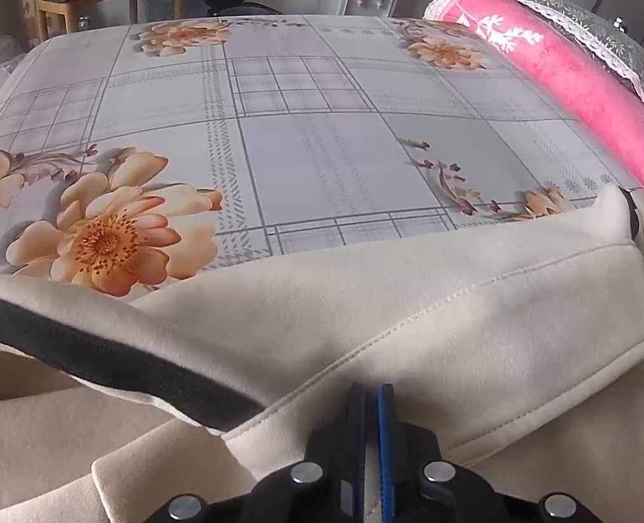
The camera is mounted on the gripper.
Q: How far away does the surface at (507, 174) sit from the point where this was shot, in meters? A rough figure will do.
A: 0.25 m
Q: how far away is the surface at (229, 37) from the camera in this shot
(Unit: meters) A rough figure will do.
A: 0.33 m
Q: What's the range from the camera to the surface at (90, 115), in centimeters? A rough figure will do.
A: 23 cm
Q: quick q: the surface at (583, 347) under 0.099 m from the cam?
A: nope
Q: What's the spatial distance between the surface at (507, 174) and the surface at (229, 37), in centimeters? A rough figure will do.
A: 28 cm
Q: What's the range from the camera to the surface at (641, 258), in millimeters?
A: 149 mm
